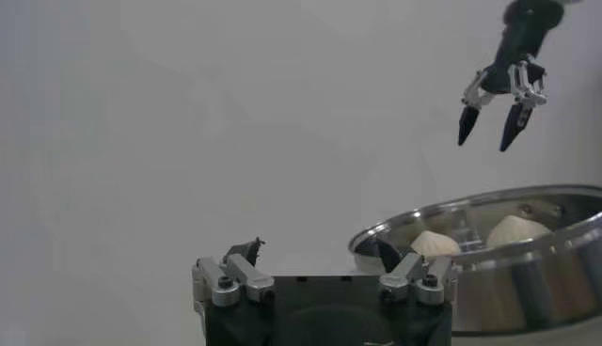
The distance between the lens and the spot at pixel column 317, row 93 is 67.6 centimetres.
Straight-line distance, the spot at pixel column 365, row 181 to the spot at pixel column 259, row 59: 35.1 centimetres.
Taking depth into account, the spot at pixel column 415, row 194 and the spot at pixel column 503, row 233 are 30.3 centimetres apart.
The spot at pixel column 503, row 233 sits 40.3 centimetres from the camera.
